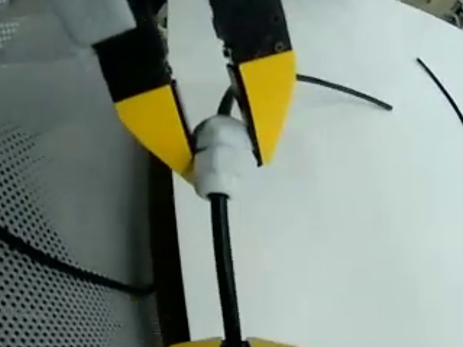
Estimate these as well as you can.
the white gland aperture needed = 23 mm
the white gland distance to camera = 106 mm
